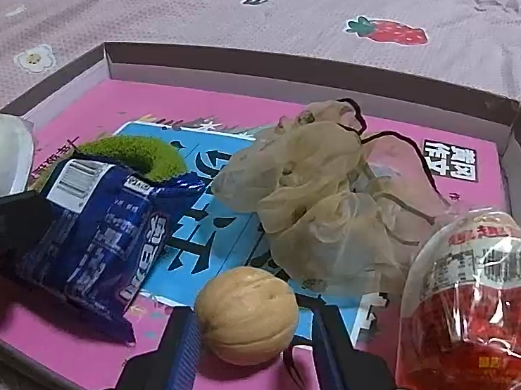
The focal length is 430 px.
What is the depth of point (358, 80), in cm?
25.3
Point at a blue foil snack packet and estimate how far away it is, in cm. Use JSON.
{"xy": [101, 244], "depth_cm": 13.9}
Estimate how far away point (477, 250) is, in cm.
10.7
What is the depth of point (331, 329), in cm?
10.3
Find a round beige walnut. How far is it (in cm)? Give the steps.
Pixel: (246, 314)
Endpoints: (234, 267), (262, 365)
Span in pixels = sqrt((262 - 234)**2 + (365 - 267)**2) = 102 px
Physical span ~ 3.2 cm
Distance from the camera = focal length * physical span / span in pixels = 430 * 3.2 / 102 = 13.5 cm
